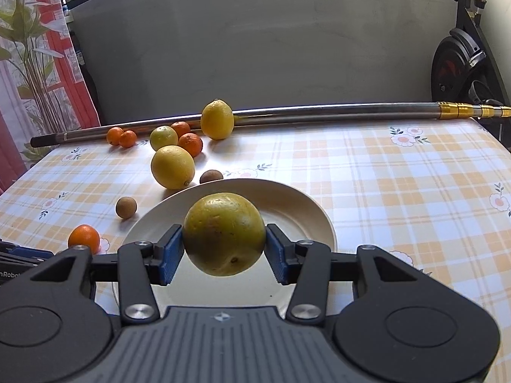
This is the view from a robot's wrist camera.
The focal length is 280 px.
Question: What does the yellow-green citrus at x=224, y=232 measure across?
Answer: 0.037 m

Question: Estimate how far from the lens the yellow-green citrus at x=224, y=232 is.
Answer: 0.116 m

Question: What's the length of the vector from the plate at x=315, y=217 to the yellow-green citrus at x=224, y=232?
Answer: 0.157 m

